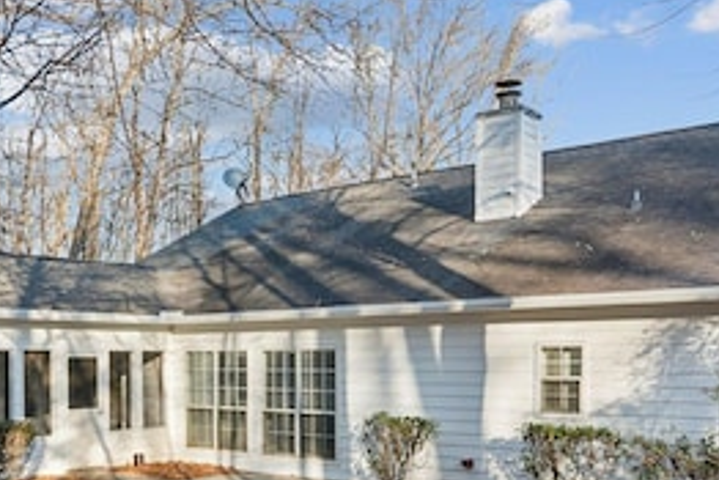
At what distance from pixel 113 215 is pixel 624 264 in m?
17.4

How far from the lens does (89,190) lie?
1741cm

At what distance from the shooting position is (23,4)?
3.61 m

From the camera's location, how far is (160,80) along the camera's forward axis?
13.0 ft

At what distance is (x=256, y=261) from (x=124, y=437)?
12.0ft

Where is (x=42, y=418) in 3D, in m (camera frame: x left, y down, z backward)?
(4.30, 2.40, -10.98)

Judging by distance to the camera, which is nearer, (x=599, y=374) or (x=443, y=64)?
(x=599, y=374)

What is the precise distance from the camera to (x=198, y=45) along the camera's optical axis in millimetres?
3116

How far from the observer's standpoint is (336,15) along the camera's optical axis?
10.1 ft

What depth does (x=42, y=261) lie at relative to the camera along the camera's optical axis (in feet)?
42.4

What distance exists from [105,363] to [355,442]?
3.76 m

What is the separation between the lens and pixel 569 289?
9.88 meters

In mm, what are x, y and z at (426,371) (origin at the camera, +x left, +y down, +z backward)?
(-821, 1701, -10981)

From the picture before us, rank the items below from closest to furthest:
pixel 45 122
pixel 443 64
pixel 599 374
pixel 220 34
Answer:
pixel 220 34 < pixel 45 122 < pixel 599 374 < pixel 443 64

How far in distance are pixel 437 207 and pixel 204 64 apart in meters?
10.9

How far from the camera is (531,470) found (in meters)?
9.88

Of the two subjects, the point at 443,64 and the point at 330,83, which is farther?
the point at 443,64

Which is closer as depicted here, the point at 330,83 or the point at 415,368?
the point at 330,83

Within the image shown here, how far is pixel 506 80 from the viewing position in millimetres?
12658

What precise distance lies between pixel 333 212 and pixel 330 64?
12.2 metres

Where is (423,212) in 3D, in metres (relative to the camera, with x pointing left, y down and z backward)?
(-0.94, -0.37, -13.88)

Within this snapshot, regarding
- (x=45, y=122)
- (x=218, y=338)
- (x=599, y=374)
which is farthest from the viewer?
(x=218, y=338)

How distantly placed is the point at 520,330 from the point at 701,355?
6.42 ft
